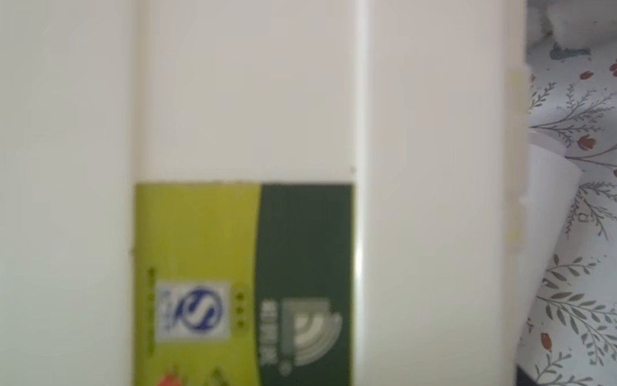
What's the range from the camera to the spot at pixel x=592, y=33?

29 cm

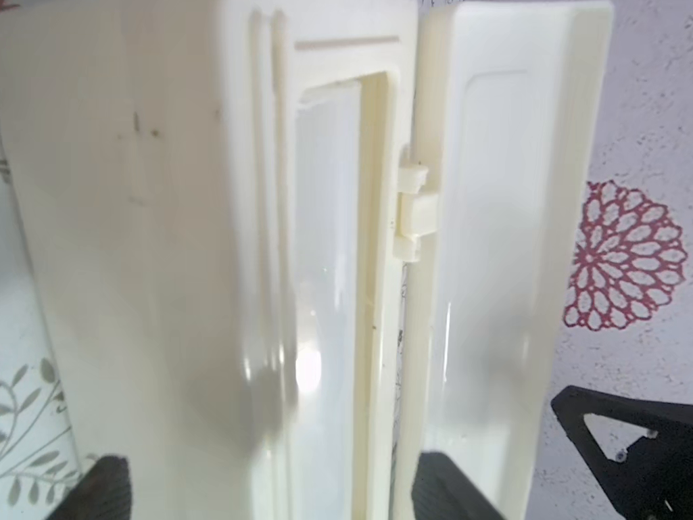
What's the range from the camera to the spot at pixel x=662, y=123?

51 cm

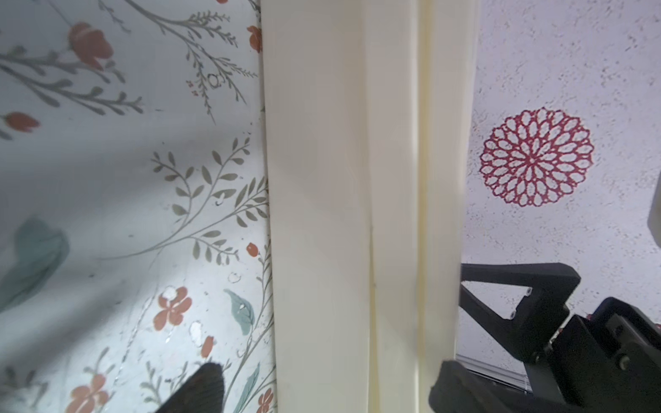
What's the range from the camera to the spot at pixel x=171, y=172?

12 cm

